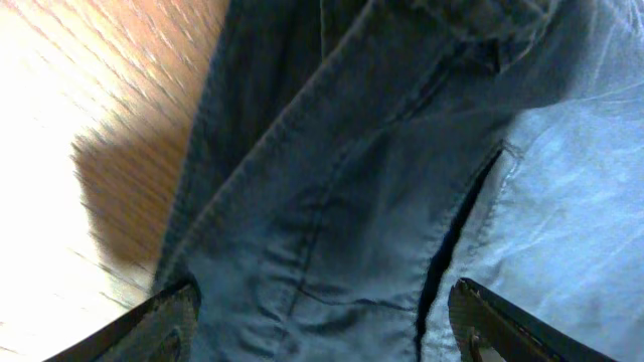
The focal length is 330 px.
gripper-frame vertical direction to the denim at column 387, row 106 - Up.
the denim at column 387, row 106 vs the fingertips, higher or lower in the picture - Higher.
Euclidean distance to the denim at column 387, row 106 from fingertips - 0.066 m.
